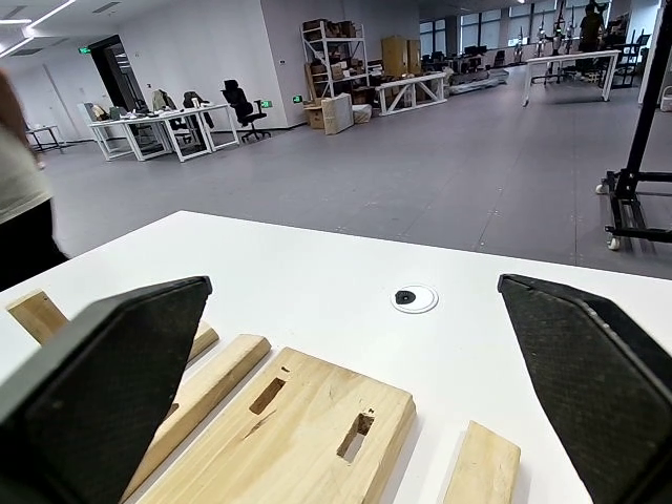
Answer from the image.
The camera is separated from the surface at (207, 284) by 95 mm.
The surface at (167, 312) lies at a distance from the surface at (334, 441) of about 198 mm.
The camera depth at the surface at (306, 335) is 368 mm.
In the real scene, the surface at (207, 284) and the surface at (90, 341) are separated by 40 mm, point to point.
The surface at (167, 312) has a depth from the camera of 76 mm.
The surface at (334, 441) is more remote from the camera than the surface at (90, 341) by 178 mm.
Looking through the camera, the surface at (149, 317) is about 70 mm away.
The photo places the surface at (126, 456) at a depth of 60 mm.
